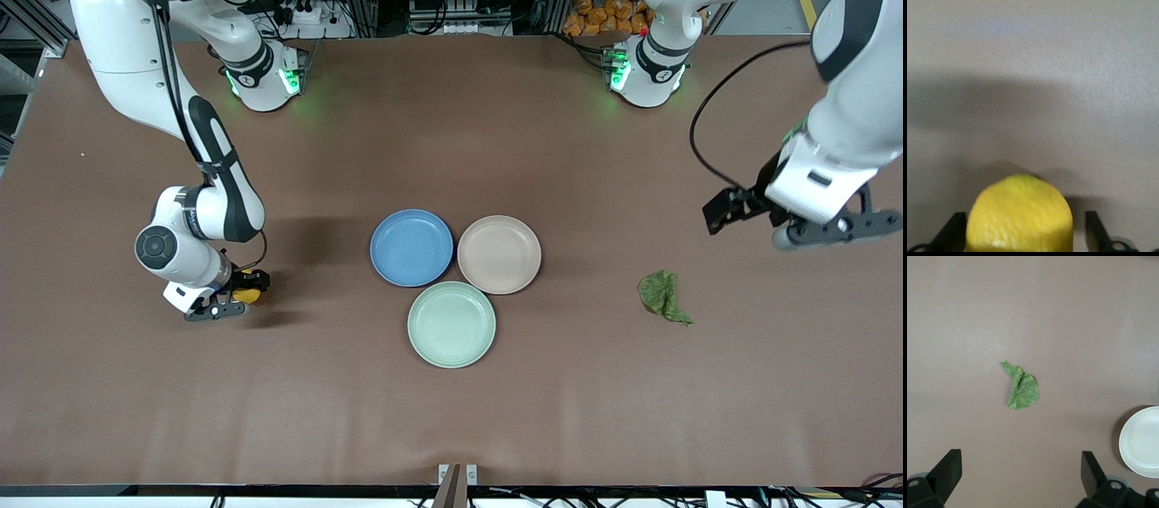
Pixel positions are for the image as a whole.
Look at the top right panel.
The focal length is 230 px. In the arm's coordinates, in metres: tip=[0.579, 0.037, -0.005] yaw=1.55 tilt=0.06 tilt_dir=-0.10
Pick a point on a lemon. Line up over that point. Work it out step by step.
Lemon: at (1018, 227)
Where the gripper would land: (1026, 217)
Gap right in the picture ≈ 0.000 m
Gap up in the picture ≈ 0.024 m, ignoring height (the point only appears below the landing spot because of the viewpoint)
Picture right, in the arm's axes = (cos(yaw), sin(yaw)) = (cos(1.55), sin(1.55)) = (0.021, 1.000)
Picture up, in the arm's axes = (-sin(yaw), cos(yaw)) = (-1.000, 0.021)
Move = gap right × picture right + gap up × picture up = 0.000 × (0.021, 1.000) + 0.024 × (-1.000, 0.021) = (-0.024, 0.001) m
New position = tip + move = (0.579, 0.037) + (-0.024, 0.001) = (0.555, 0.038) m
Length of the move = √((-0.024)² + 0.001²) = 0.024 m
Lined up before moving (within 0.02 m)? 0.024 ≥ 0.02, so no
